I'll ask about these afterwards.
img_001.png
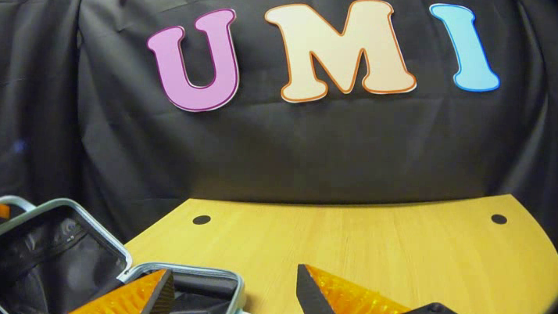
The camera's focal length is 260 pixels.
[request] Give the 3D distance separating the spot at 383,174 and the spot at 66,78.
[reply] 115.0 cm.
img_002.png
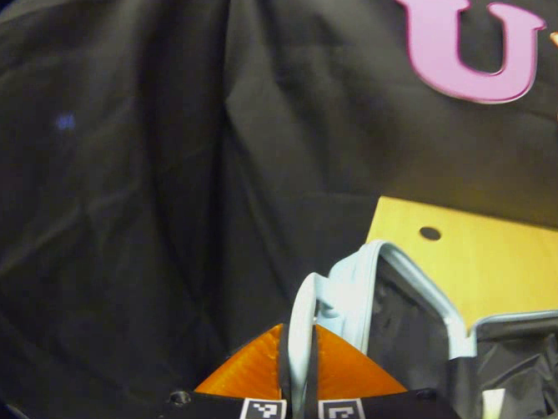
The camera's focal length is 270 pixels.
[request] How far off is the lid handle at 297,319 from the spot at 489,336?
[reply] 34.7 cm.
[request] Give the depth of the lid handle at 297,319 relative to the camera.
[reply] 12.7 cm.
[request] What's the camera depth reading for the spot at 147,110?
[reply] 38.6 cm.
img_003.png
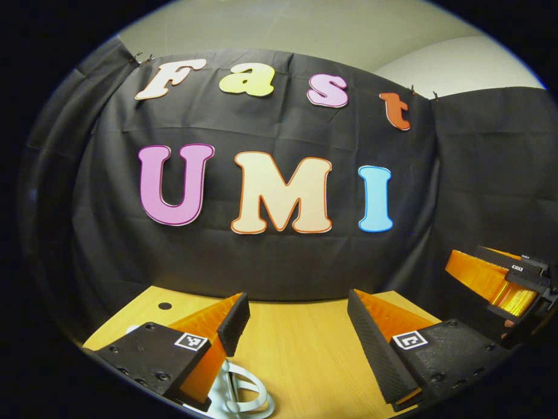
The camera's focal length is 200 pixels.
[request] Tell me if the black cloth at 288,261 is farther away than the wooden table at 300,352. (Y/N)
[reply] Y.
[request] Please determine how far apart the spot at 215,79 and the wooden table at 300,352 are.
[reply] 109.4 cm.
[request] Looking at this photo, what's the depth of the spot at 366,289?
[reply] 70.5 cm.
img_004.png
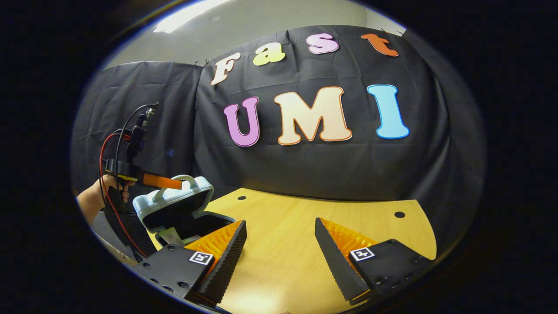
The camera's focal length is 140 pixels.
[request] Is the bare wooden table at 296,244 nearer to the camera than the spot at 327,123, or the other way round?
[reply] The bare wooden table at 296,244.
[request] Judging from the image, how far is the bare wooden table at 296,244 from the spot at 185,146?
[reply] 108.4 cm.
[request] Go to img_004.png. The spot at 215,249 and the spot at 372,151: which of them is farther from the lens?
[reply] The spot at 372,151.
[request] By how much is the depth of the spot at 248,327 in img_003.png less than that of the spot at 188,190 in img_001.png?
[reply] 32.8 cm.
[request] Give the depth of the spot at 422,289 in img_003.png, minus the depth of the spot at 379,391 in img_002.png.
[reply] 63.6 cm.
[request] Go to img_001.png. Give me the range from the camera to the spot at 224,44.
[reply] 61.3 cm.
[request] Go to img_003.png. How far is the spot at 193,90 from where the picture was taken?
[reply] 56.6 cm.
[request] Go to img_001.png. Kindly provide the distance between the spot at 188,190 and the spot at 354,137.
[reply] 57.7 cm.
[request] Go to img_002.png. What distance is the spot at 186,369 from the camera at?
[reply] 54.1 cm.
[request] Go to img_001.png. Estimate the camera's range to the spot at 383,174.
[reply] 68.3 cm.
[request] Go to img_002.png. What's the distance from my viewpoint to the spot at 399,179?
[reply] 61.6 cm.
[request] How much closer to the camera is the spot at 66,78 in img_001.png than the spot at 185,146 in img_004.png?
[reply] 29.9 cm.
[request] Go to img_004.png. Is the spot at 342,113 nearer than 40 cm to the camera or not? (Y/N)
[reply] N.
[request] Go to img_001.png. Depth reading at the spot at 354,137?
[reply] 66.5 cm.
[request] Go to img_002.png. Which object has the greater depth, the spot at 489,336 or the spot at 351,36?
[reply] The spot at 351,36.
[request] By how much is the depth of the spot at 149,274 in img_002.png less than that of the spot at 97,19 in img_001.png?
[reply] 19.4 cm.
